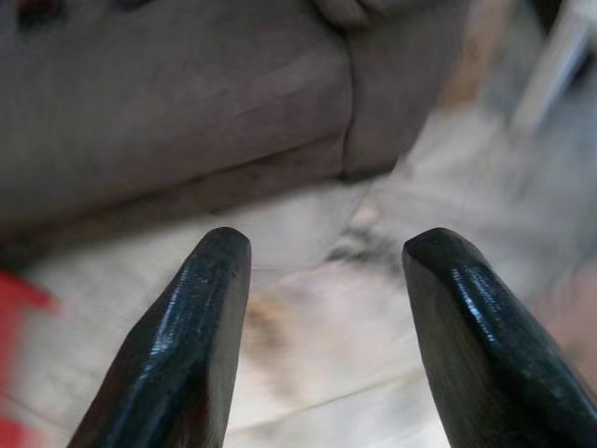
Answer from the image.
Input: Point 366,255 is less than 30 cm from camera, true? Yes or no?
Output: no
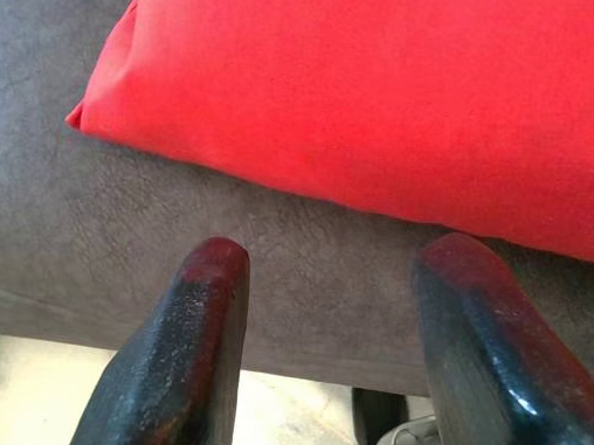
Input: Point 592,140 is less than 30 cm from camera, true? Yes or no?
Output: yes
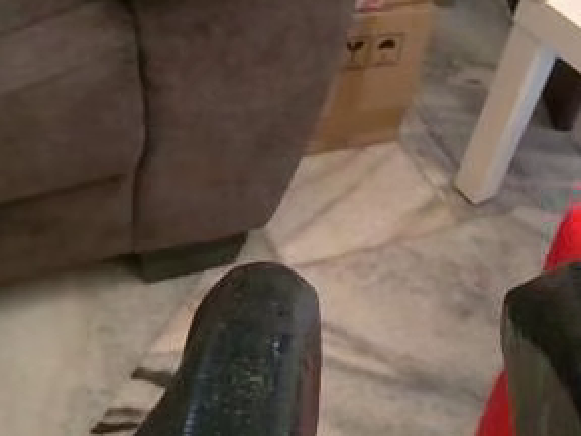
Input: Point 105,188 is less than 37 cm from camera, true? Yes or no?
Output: no
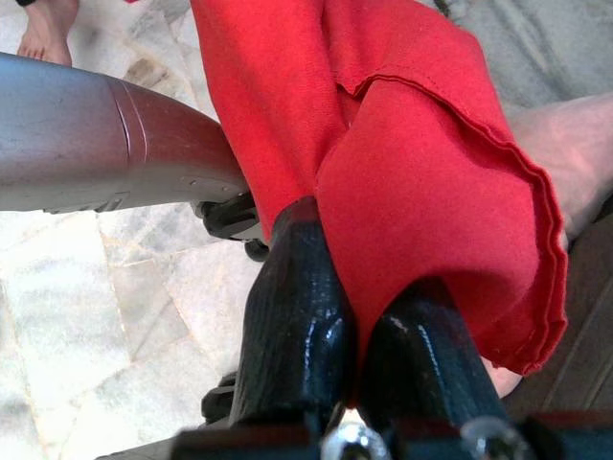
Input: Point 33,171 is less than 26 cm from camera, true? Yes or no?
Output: yes
